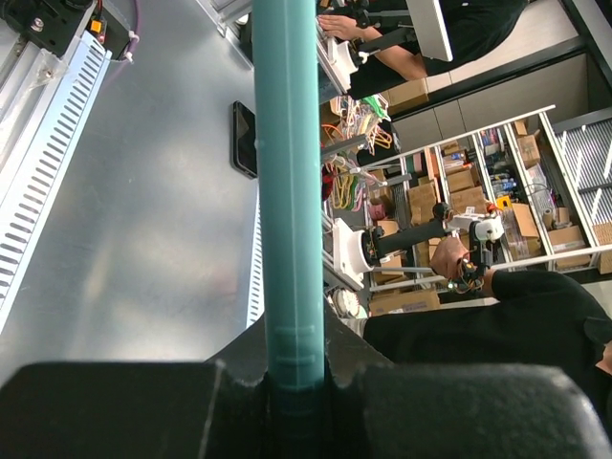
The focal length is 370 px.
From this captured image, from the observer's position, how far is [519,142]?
398.2cm

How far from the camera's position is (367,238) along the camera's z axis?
3.325 ft

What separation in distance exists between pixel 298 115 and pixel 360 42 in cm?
152.0

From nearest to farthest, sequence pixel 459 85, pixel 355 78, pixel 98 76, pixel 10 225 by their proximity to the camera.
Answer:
pixel 10 225 < pixel 98 76 < pixel 355 78 < pixel 459 85

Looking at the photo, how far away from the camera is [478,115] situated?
442.0cm

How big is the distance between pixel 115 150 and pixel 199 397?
500 mm

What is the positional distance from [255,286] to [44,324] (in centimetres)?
35.0

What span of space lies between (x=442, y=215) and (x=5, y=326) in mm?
859

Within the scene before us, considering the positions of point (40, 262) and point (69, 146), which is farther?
point (69, 146)

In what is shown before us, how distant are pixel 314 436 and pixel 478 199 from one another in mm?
4406

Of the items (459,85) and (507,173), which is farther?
(459,85)

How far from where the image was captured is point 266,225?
67 mm

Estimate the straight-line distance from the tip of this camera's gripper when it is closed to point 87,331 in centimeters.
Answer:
33.7

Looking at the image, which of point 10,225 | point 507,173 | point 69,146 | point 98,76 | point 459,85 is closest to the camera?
point 10,225

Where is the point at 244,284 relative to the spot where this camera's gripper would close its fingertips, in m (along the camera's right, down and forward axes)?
(-0.106, 0.068, 0.486)

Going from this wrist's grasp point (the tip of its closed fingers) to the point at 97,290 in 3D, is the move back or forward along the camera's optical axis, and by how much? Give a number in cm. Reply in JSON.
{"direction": "forward", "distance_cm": 25.4}

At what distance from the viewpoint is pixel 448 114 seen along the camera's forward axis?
457.0cm

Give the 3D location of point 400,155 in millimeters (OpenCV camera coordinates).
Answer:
(1066, -892, 4281)

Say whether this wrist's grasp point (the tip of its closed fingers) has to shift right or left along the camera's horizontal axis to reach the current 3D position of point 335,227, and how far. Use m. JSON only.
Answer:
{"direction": "right", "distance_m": 0.076}

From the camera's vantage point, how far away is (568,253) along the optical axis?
3.307m

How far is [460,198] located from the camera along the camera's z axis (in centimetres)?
413.9

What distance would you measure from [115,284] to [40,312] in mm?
83

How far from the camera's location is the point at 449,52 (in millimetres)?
964

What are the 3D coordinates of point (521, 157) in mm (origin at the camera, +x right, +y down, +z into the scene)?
(2269, -802, 3914)

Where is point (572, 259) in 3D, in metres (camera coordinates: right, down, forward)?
(2.486, 0.250, 3.460)

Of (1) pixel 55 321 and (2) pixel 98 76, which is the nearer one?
(1) pixel 55 321

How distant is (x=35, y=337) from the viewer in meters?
0.342
